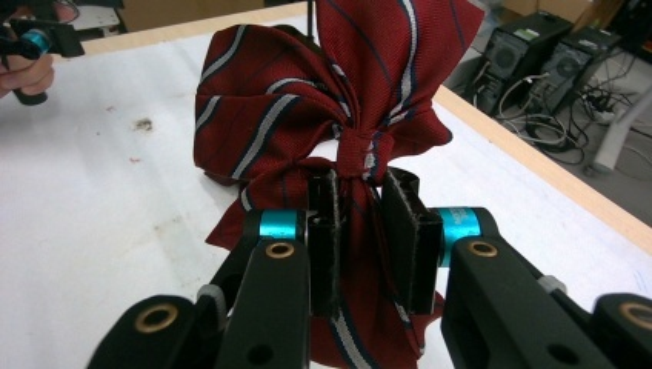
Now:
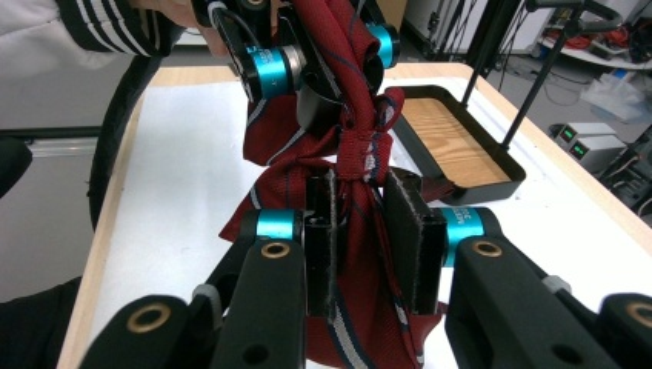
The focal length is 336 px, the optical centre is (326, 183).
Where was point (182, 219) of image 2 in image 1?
[33, 213]
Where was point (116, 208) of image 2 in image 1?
out of view
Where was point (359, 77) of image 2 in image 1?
moved
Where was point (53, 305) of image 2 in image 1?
out of view
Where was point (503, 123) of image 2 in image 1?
hidden
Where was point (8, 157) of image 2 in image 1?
out of view
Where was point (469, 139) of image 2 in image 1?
hidden
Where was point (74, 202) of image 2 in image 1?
out of view
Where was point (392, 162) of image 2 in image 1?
hidden
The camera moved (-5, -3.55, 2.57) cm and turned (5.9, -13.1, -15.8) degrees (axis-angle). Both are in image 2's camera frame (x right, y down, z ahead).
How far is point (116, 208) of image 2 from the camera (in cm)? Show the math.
In image 1: out of view, so can't triangulate
Estimated depth ≈ 30.9 cm
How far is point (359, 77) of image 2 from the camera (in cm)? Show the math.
In image 1: it moved, so can't triangulate
Estimated depth ≈ 9.2 cm
